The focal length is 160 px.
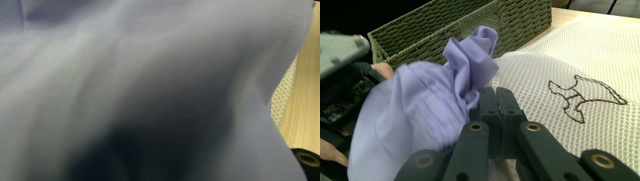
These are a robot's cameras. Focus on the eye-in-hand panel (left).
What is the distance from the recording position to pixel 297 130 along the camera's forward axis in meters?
0.171

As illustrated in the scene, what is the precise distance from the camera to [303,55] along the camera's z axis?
0.229m

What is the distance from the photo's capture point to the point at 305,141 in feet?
0.539

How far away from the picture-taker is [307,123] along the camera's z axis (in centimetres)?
17.5

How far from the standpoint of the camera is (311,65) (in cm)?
21.9

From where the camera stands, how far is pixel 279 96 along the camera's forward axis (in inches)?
7.09

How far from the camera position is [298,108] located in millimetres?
185

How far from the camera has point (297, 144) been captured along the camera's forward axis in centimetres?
16.3
